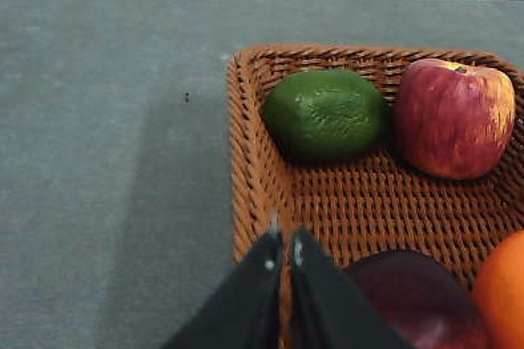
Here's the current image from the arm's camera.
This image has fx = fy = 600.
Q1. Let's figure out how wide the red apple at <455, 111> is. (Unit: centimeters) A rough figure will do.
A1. 7 centimeters or so.

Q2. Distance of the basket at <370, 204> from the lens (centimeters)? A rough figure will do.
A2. Close to 35 centimeters.

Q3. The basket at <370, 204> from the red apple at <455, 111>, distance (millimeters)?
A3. My estimate is 72 millimeters.

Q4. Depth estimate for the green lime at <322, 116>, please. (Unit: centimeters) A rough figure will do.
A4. Close to 35 centimeters.

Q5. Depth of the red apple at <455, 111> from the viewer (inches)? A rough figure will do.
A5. That's 13 inches.

